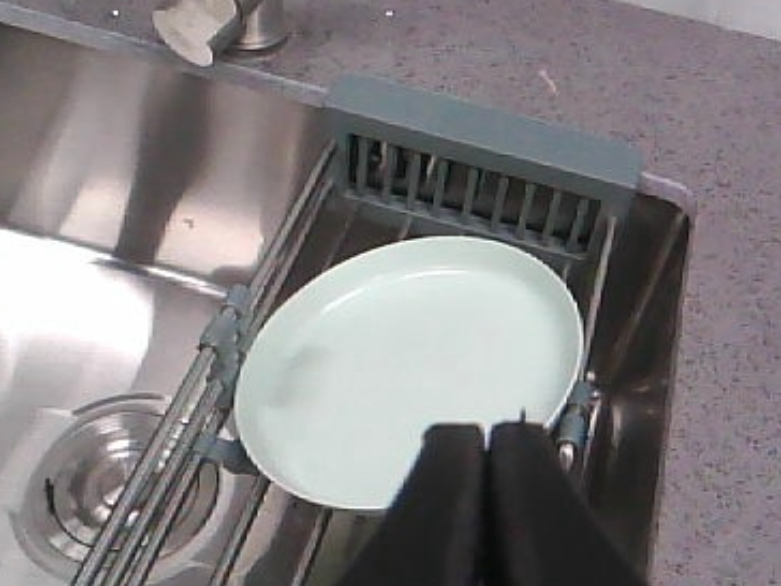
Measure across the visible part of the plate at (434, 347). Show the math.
Real size ~ 18.0 cm
Endpoints: (246, 446), (562, 281)
Size in the image = sqrt((562 - 246)**2 + (446 - 281)**2) = 356 px
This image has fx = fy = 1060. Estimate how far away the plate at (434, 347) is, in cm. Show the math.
Depth = focal length * real size / size in the image = 1060 * 18.0 / 356 = 53.6 cm
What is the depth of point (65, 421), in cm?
69.7
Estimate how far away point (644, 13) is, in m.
0.737
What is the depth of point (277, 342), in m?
0.575
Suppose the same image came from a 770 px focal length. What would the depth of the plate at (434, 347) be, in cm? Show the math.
Depth = focal length * real size / size in the image = 770 * 18.0 / 356 = 38.9 cm
